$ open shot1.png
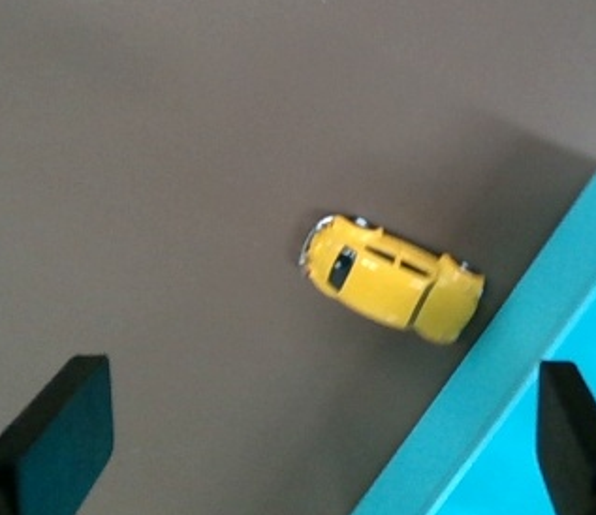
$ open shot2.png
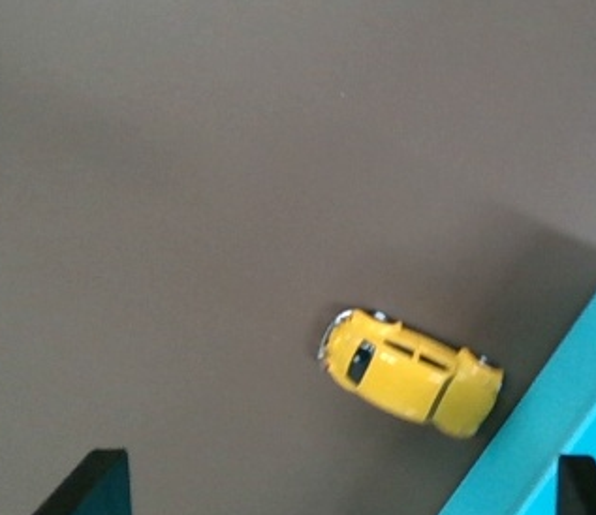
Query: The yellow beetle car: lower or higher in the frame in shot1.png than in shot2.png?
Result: higher
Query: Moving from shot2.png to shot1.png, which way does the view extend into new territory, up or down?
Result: down
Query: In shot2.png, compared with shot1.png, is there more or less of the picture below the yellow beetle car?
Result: less
